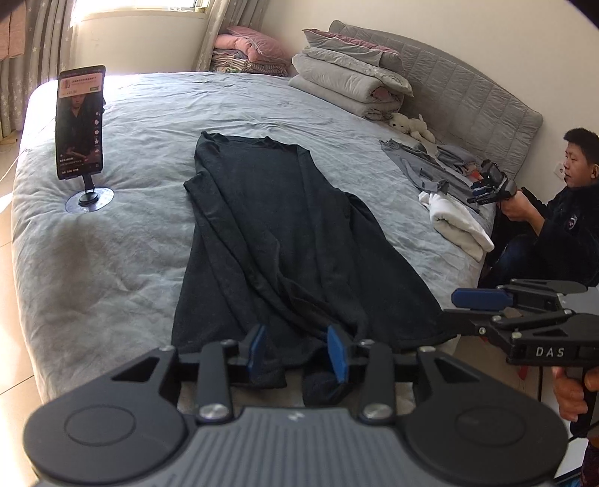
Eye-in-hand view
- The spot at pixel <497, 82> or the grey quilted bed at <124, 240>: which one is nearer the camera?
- the grey quilted bed at <124, 240>
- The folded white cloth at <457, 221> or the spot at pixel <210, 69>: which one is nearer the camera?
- the folded white cloth at <457, 221>
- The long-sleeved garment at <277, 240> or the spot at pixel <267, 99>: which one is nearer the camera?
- the long-sleeved garment at <277, 240>
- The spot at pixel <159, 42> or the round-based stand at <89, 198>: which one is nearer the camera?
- the round-based stand at <89, 198>
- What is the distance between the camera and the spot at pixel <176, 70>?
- 1.934 meters
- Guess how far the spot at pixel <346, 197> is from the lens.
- 0.511 meters
